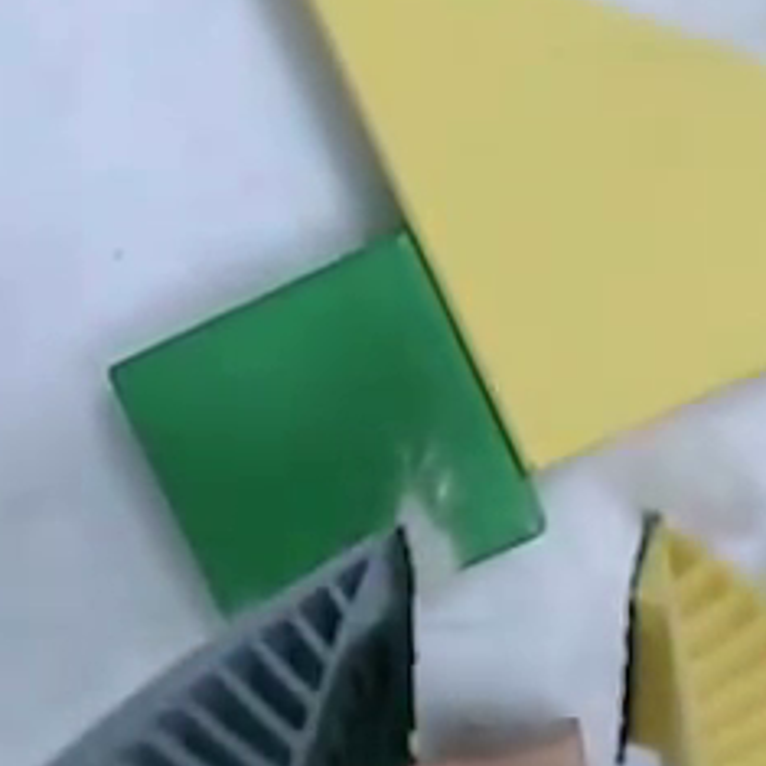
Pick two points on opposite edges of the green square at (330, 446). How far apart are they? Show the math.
Physical size ≈ 3.6 cm
Opposite edges: (177, 521), (476, 376)
Apparent size = √((476 - 177)² + (521 - 376)²) = 332 px
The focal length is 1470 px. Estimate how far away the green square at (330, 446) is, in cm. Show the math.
Distance = focal length · physical size / apparent size = 1470 · 3.6 / 332 = 15.9 cm
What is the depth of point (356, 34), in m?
0.157
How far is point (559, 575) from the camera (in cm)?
16.4
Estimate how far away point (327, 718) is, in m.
0.106
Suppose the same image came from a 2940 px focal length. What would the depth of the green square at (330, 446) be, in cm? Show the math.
Distance = focal length · physical size / apparent size = 2940 · 3.6 / 332 = 31.9 cm
